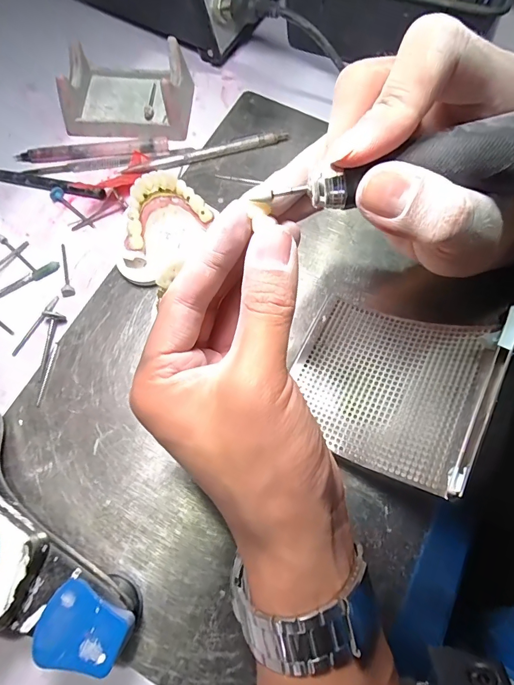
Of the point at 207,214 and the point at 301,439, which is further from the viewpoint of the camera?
the point at 207,214

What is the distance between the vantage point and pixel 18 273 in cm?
28.0

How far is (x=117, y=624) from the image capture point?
180 millimetres

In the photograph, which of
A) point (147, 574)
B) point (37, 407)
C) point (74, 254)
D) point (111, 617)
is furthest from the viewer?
point (74, 254)

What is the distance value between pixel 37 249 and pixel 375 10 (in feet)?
1.044

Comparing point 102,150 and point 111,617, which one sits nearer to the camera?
point 111,617

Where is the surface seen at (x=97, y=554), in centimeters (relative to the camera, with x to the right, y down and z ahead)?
(-9.4, 12.4, 22.5)

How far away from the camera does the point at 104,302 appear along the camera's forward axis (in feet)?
0.898

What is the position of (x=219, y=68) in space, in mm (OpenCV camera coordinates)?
(-34, -249, 348)

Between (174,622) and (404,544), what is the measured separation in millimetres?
139

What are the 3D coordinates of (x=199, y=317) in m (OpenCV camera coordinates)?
(-0.023, -0.010, 0.155)

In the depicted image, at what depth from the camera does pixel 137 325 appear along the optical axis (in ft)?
0.880

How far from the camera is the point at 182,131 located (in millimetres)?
316

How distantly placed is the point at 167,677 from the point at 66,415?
6.22 inches

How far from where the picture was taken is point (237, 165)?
31.2 centimetres

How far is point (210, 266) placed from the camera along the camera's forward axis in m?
0.148

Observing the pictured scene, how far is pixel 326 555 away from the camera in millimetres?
141

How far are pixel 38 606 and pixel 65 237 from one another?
0.778ft

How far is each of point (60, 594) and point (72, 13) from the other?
471 mm

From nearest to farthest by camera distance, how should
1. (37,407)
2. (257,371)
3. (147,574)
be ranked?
(257,371)
(147,574)
(37,407)

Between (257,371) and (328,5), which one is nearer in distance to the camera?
(257,371)

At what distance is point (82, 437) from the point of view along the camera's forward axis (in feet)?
0.803

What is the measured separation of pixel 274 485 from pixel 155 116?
0.315 m
